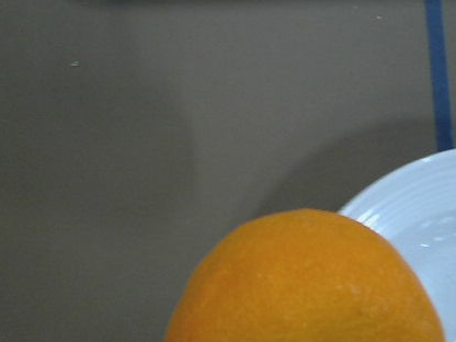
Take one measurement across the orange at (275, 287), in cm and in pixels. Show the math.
Real size: about 7.9 cm
Edges: (185, 287), (422, 287)
Size in the image = 422 - 185 = 237 px
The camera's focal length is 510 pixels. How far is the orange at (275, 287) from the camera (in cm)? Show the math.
Depth = focal length * real size / size in the image = 510 * 7.9 / 237 = 17.0 cm
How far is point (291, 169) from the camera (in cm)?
26.6
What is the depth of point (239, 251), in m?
0.167
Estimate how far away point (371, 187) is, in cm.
23.6
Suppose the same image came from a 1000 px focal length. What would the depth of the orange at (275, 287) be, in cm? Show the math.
Depth = focal length * real size / size in the image = 1000 * 7.9 / 237 = 33.3 cm
